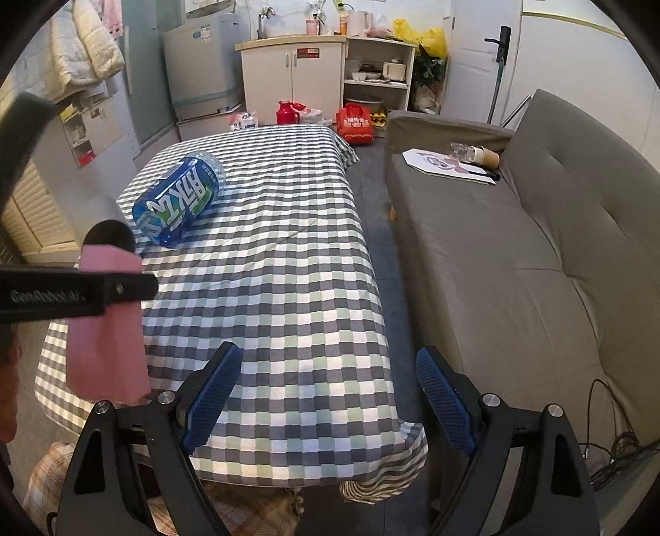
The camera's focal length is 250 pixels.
Prompt: How much distance separates the camera from the spot at column 498, row 174, in centimeters? A rough figure will do. Just the number.
Response: 80

Prompt: Distance of the spot at column 171, row 129 from the lens, in centimeters? A rough figure will do. Just the number.
Response: 143

Prompt: What is the distance between the camera and the spot at column 182, row 245, in centimeters? A rough figure will do. Just the number.
Response: 24

Prompt: Can you tell how far the spot at column 305, row 427 is from the camera, in centimeters? A rough figure will do. Just the number.
Response: 14

Prompt: In this picture, how far from the camera is the spot at column 161, row 127, in centimeters? A rough figure will do. Just the number.
Response: 132

Prompt: What's the depth of the spot at column 209, row 137 in this frame, in centimeters? A rough figure will do. Just the number.
Response: 46

Prompt: What's the range from the camera to the spot at column 407, row 315, in centimeters? A rough figure will do. Just the number.
Response: 74

